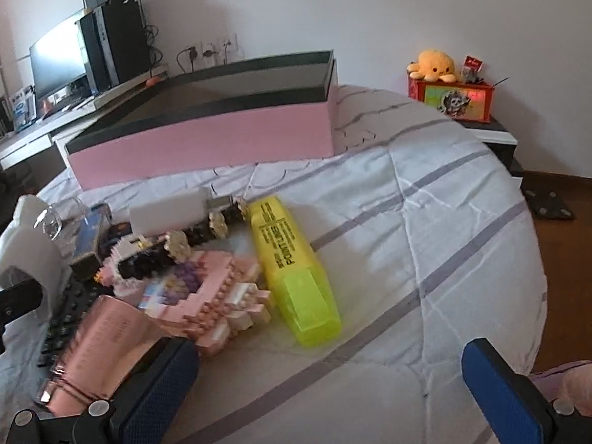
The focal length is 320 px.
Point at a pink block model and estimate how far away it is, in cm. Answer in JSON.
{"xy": [217, 295], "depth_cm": 12.0}
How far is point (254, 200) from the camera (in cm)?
20.5
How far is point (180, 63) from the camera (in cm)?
114.5
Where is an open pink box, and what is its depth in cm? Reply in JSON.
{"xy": [201, 142], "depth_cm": 23.5}
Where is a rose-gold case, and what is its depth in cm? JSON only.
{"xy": [99, 352], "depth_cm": 8.4}
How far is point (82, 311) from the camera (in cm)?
12.8
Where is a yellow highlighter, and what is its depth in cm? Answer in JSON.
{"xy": [293, 265], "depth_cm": 13.7}
